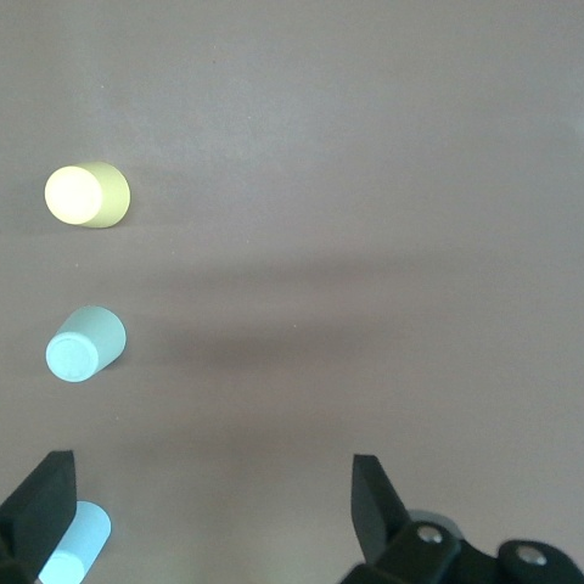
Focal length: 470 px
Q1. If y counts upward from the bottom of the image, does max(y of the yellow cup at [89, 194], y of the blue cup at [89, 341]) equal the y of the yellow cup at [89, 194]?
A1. Yes.

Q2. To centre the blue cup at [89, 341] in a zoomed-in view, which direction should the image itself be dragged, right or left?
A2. Right.

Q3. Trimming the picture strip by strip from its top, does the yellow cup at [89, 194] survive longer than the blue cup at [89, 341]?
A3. No.

